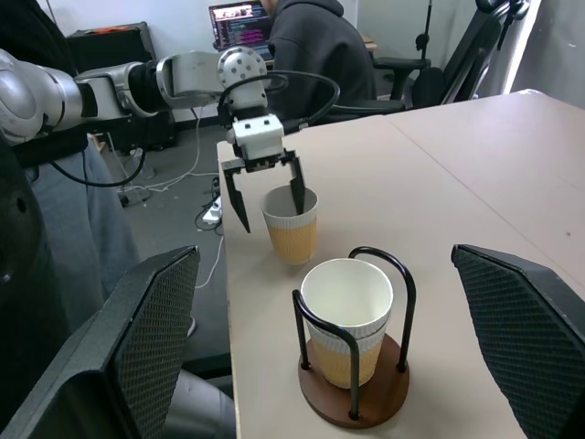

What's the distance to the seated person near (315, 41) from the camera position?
Around 104.4 centimeters.
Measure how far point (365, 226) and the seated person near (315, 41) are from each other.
Around 75.7 centimeters.
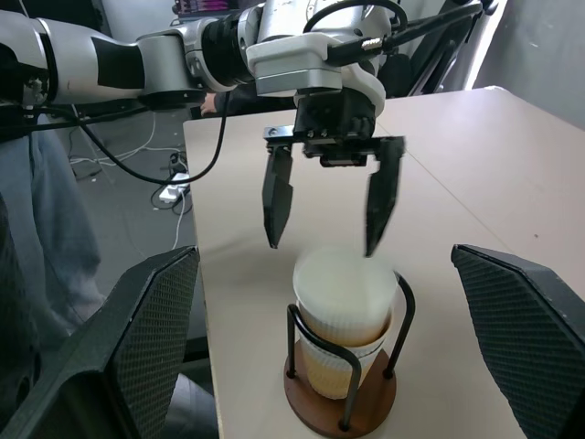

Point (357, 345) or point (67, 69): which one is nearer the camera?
Point (357, 345).
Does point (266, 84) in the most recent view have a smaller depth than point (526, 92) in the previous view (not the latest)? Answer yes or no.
Yes.
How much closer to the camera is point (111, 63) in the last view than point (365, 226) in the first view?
18.4 centimeters.
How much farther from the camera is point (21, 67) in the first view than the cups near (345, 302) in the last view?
10.5 centimeters.
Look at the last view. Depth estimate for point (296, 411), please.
Around 29.6 centimeters.
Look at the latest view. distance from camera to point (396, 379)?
Around 31.4 centimeters.
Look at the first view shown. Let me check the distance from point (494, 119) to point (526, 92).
Around 19.7 centimeters.
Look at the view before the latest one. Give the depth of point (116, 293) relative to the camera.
Around 7.2 centimeters.
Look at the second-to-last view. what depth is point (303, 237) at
Around 43.5 centimeters.
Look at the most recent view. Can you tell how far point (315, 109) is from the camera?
Around 25.1 centimeters.
